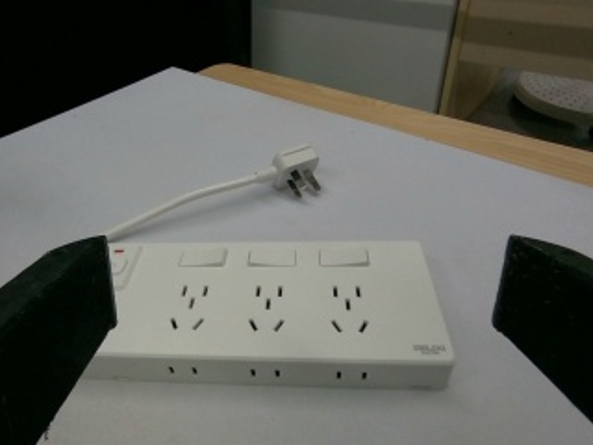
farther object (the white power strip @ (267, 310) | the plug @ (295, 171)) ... The plug
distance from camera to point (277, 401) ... 8.1 inches
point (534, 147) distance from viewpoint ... 16.6 inches
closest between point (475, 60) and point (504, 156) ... Point (504, 156)
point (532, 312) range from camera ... 3.4 inches
